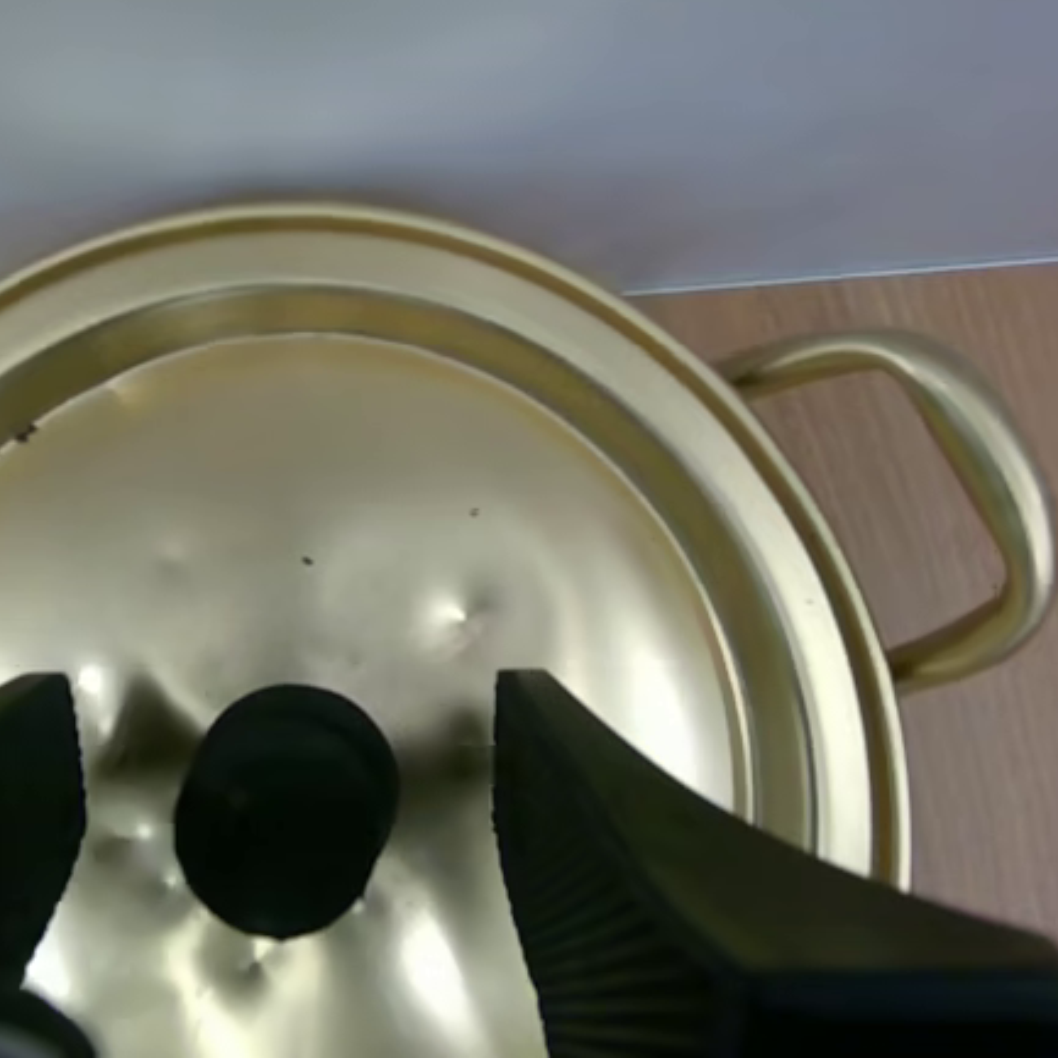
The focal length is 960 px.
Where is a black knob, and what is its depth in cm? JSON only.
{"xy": [287, 814], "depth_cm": 11.2}
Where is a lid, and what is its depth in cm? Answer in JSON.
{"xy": [326, 499], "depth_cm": 14.2}
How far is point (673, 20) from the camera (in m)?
0.12
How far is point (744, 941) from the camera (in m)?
0.06
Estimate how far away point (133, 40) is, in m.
0.12
